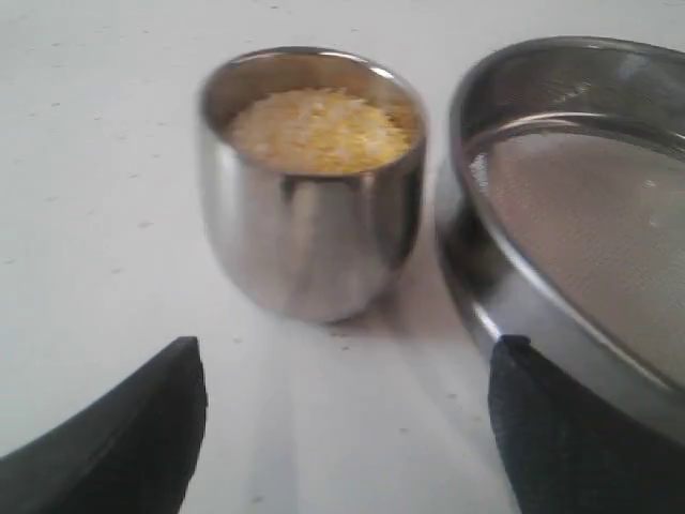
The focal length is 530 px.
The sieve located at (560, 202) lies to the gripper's right.
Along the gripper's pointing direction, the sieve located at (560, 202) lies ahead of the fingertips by 5.0 inches.
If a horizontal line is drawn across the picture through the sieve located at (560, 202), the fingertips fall below it.
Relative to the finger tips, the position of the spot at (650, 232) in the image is higher.
